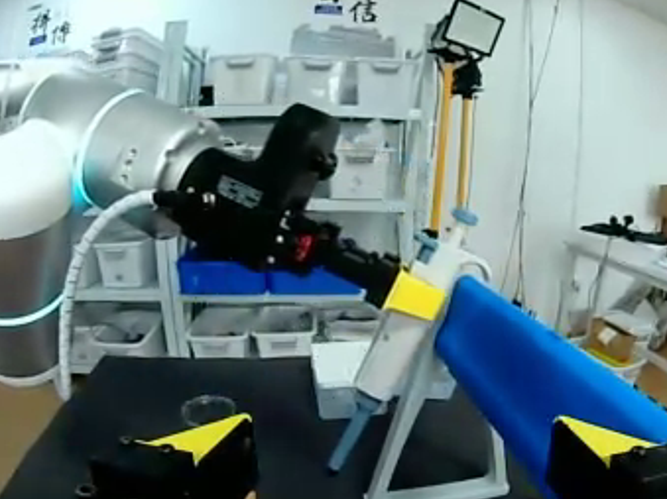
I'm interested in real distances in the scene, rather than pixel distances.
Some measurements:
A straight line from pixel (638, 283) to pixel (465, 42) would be 235.7 cm long.
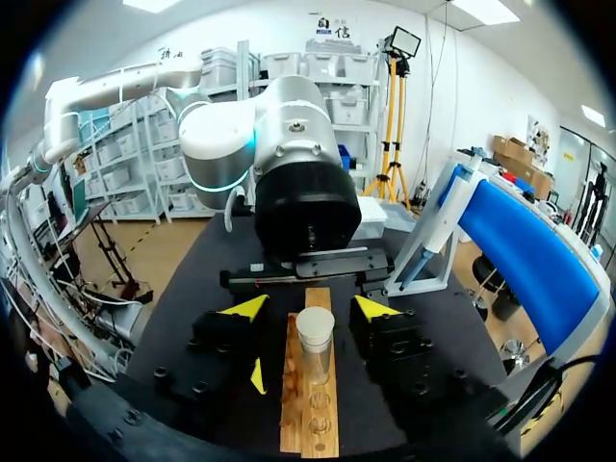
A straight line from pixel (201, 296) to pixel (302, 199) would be 38.2 cm long.
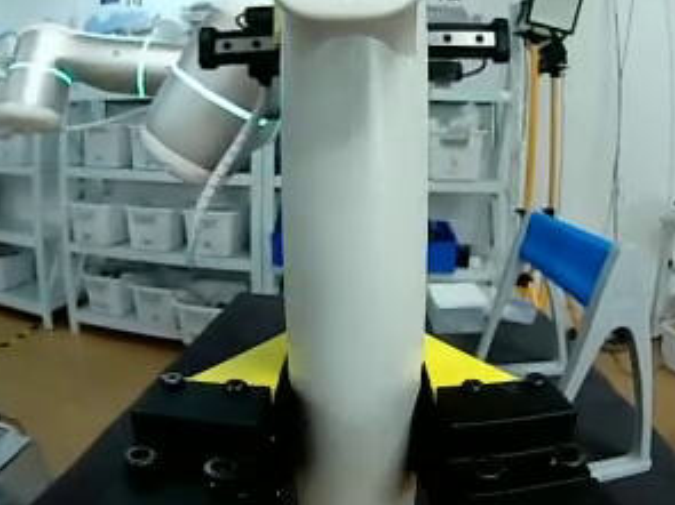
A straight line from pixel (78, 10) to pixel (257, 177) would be 191.5 cm long.
